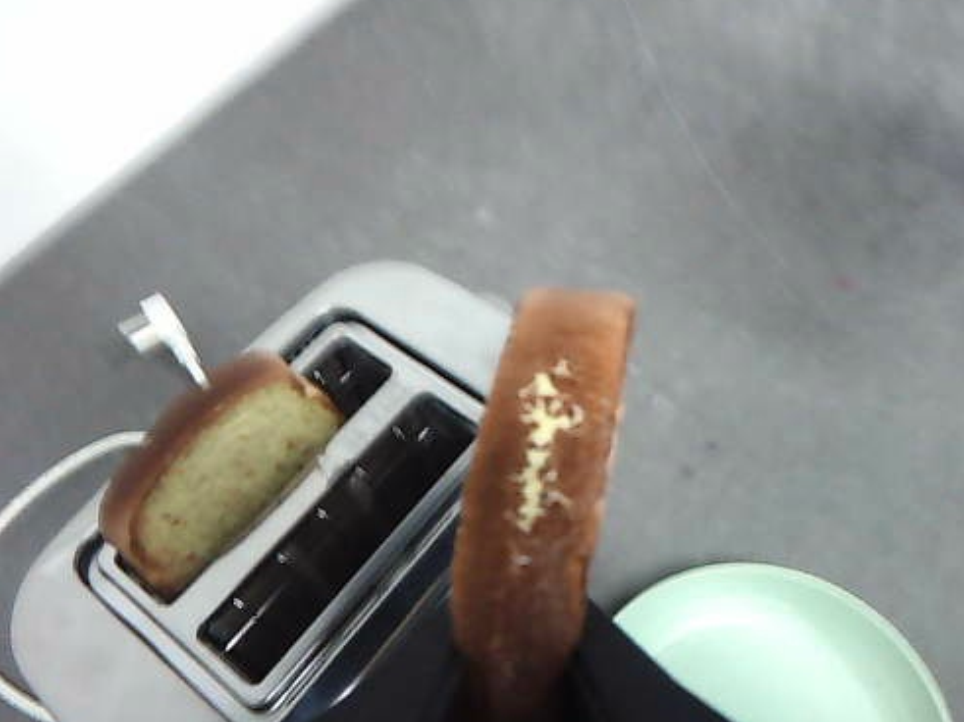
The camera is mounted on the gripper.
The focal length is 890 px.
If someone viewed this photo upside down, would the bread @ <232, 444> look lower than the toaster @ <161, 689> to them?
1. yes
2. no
1.
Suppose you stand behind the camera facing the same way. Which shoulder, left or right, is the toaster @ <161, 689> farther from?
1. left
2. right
2.
